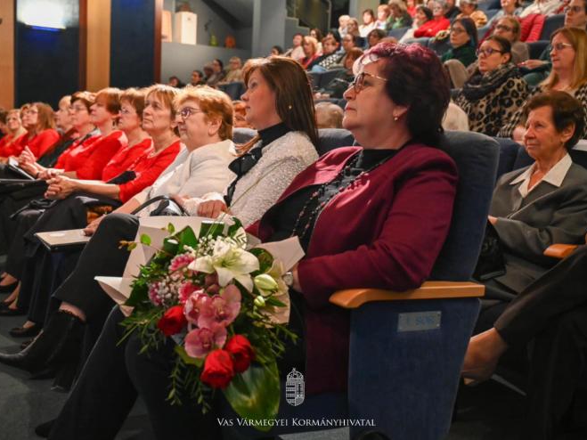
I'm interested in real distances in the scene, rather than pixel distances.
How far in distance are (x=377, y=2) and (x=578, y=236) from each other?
8377mm

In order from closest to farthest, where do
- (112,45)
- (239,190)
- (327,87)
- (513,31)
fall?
(239,190) → (513,31) → (327,87) → (112,45)

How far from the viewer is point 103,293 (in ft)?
6.71

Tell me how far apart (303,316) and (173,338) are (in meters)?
0.28

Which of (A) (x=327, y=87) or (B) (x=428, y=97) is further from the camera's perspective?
(A) (x=327, y=87)

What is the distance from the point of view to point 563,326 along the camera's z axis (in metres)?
1.66

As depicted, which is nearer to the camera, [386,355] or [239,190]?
[386,355]

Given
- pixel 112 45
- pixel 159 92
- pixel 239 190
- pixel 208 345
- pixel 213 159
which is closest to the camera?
pixel 208 345

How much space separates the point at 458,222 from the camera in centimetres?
142

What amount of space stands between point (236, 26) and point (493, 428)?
395 inches

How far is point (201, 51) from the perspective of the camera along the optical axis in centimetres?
1042

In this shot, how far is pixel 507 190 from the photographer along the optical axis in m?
2.35

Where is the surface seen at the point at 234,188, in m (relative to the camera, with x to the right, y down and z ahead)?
(-0.18, -0.10, 2.12)

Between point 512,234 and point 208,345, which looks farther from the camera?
point 512,234

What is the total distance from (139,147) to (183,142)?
2.55 ft

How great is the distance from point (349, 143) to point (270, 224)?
1.25 feet

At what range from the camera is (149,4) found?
861cm

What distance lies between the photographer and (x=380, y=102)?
153 cm

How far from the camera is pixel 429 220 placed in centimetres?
134

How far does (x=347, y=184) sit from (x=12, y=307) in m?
2.18

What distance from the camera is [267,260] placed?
1282 millimetres

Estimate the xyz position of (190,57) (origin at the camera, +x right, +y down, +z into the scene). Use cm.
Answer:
(-154, -243, 1031)

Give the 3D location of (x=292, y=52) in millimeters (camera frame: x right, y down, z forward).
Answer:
(-11, -1979, 8180)
